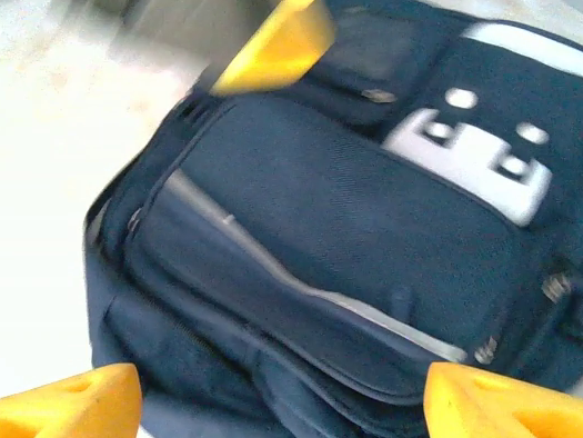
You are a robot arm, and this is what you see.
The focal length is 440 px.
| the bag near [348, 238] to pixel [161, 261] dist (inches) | 4.9 |
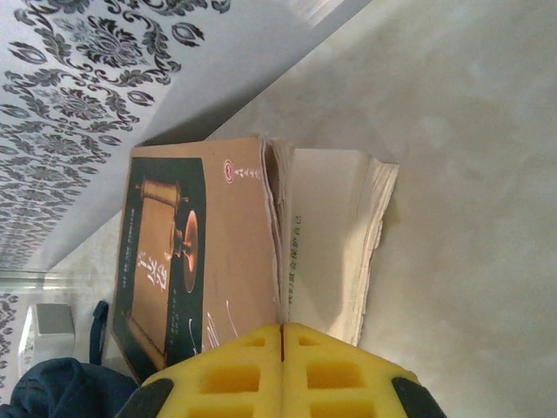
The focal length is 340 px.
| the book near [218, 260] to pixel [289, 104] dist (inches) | 3.2 |
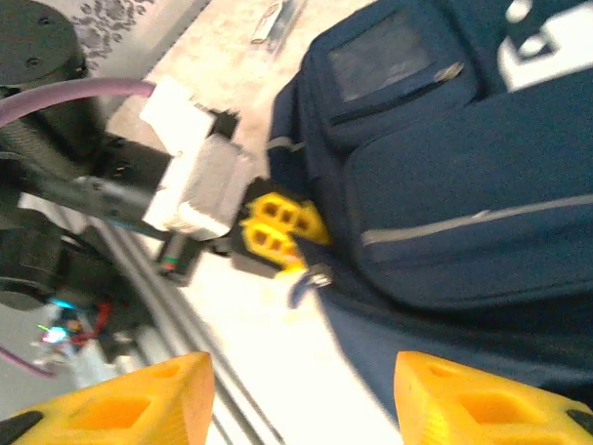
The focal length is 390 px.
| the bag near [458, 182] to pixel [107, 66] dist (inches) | 24.4 |
